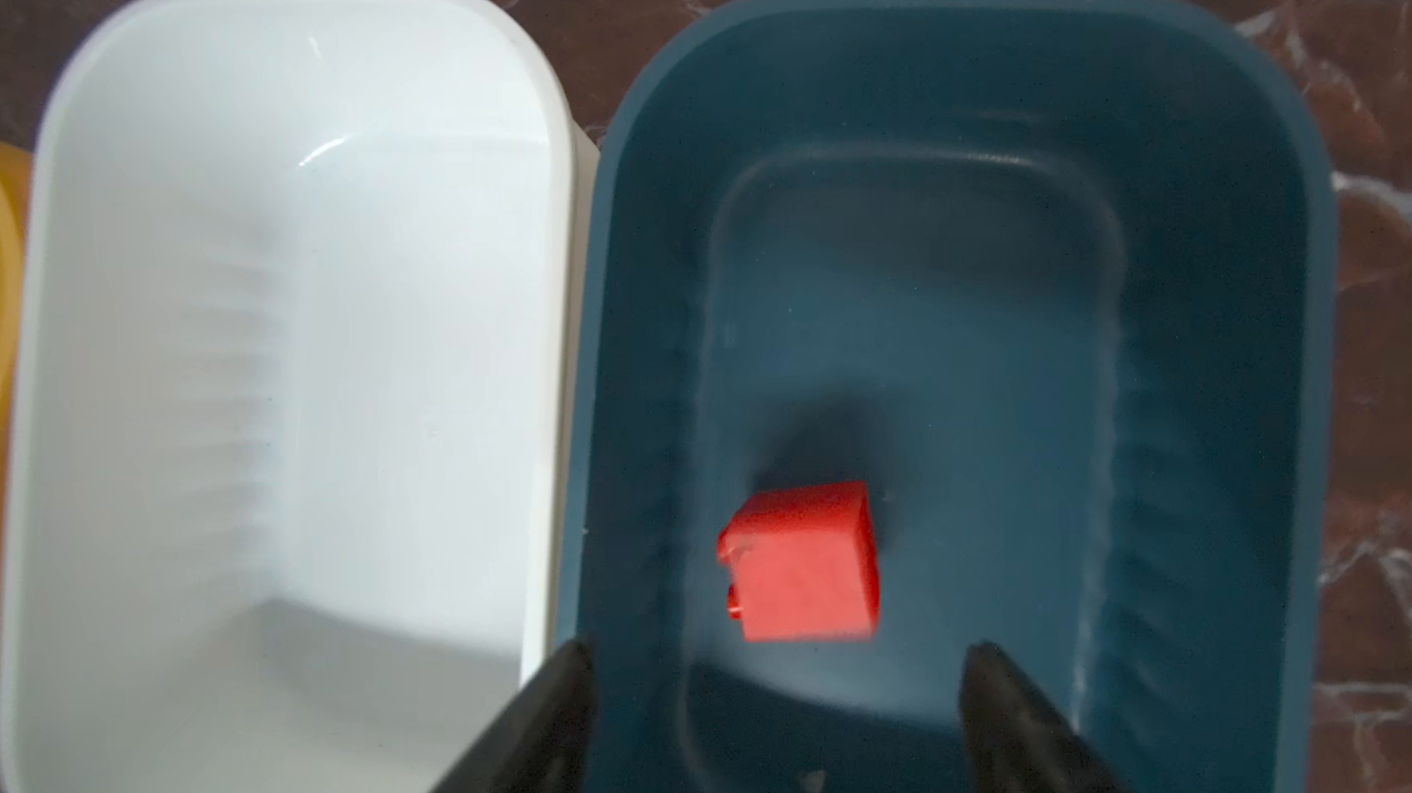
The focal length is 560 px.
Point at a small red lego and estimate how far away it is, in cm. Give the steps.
Location: (805, 561)
Edge pixels: (730, 575), (877, 559)
Span in pixels = √((877 − 730)² + (575 − 559)²) = 148 px
Real span ≈ 4.1 cm
Depth = focal length × real span ÷ span in pixels = 560 × 4.1 ÷ 148 = 15.5 cm
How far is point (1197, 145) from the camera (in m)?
0.14
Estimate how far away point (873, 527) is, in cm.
18.9
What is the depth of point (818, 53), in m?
0.15
